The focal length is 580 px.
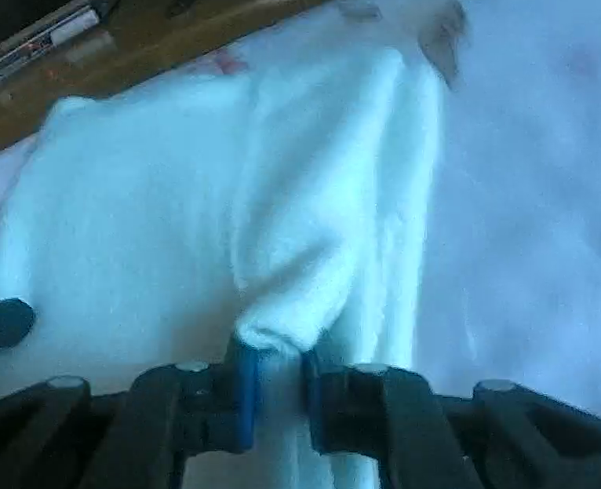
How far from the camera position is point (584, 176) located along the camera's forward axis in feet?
0.599

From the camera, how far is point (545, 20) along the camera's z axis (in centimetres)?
24.5

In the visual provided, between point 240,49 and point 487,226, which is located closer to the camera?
point 487,226

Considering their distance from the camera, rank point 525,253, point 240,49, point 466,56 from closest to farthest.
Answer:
point 525,253, point 466,56, point 240,49

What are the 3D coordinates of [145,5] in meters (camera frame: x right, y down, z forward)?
(-0.230, -0.354, 0.804)

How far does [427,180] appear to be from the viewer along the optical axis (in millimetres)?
208

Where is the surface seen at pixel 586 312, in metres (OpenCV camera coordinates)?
(0.081, 0.020, 0.153)

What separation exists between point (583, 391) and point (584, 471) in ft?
0.289

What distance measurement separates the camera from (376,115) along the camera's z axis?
0.217 metres

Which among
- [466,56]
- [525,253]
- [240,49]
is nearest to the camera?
[525,253]

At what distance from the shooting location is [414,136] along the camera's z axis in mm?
216

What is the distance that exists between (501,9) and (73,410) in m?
0.268

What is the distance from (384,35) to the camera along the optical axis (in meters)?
0.292

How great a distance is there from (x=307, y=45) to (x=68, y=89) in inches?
23.07

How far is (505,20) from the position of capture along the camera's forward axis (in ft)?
0.844

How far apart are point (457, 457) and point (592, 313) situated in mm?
104

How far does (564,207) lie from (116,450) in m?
0.159

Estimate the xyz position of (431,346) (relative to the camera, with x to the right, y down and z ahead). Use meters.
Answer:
(0.039, 0.030, 0.170)

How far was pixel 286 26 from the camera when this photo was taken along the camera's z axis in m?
0.354

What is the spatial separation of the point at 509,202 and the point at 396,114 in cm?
5.8

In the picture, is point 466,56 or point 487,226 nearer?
point 487,226

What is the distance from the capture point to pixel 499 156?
206 millimetres
